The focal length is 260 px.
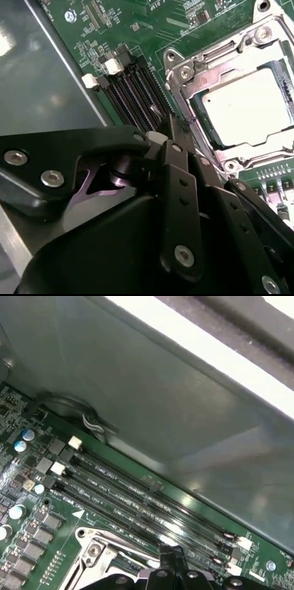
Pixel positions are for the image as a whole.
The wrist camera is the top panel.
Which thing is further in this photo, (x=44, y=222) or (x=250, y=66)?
(x=250, y=66)

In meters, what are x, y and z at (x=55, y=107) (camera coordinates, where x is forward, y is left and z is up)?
(0.158, 0.055, 0.024)

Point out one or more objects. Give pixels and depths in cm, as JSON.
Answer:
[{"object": "thin silver metal cpu cover", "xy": [242, 59], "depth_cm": 13.7}]

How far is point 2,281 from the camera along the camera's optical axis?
0.341ft

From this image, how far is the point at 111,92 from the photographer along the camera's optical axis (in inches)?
7.03

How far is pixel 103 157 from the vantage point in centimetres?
10.2

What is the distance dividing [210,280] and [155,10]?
13.9cm

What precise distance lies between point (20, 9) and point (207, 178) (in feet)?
0.49

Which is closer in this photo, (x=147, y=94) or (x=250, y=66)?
(x=250, y=66)

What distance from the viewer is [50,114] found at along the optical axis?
6.01 inches

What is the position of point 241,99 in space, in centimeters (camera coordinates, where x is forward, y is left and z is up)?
(14.7, -5.5, 2.7)

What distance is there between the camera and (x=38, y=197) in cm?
6.8

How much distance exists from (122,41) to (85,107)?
1.99 inches

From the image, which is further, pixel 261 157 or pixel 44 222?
pixel 261 157

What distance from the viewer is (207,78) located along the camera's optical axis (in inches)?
5.81

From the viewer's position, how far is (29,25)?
0.522 ft

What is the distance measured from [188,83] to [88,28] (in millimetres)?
73

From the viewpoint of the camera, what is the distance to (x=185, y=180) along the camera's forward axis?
9.5 cm
